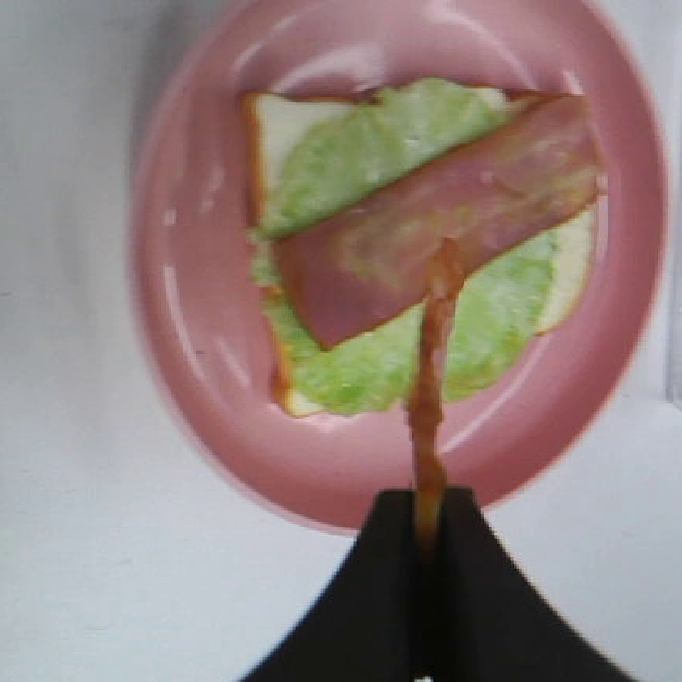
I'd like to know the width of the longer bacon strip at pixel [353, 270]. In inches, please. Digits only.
1.7
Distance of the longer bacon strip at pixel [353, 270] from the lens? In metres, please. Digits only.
0.254
